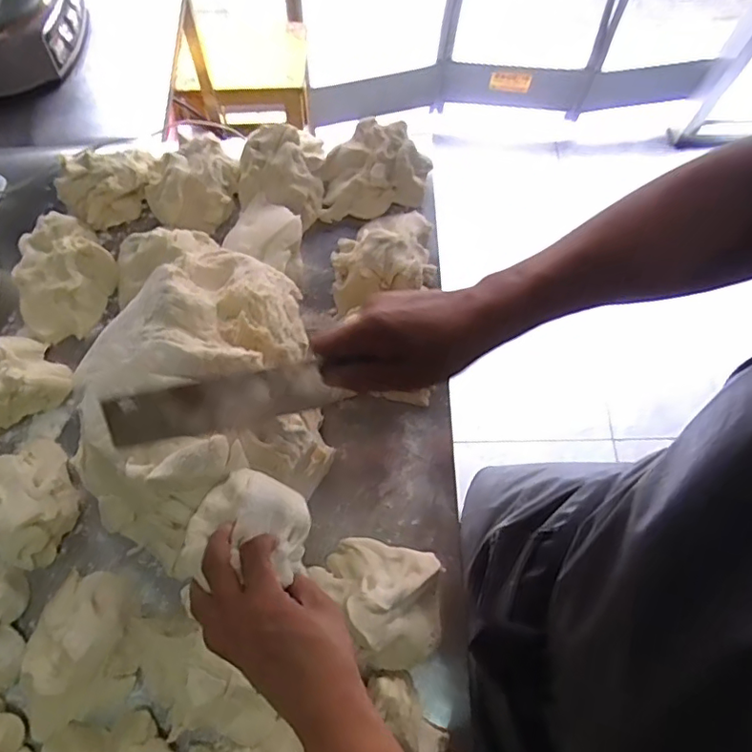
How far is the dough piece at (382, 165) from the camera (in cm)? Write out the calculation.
Opposite edges: (320, 169), (431, 169)
True size ≈ 14.2 cm
Size in the image = 431 − 320 = 111 px
Focal length ≈ 560 px
Depth = focal length × true size / size in the image = 560 × 14.2 / 111 = 71.6 cm
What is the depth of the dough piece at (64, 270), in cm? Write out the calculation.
Opposite edges: (56, 211), (56, 345)
True size ≈ 16.6 cm
Size in the image = 345 − 211 = 134 px
Depth = focal length × true size / size in the image = 560 × 16.6 / 134 = 69.4 cm
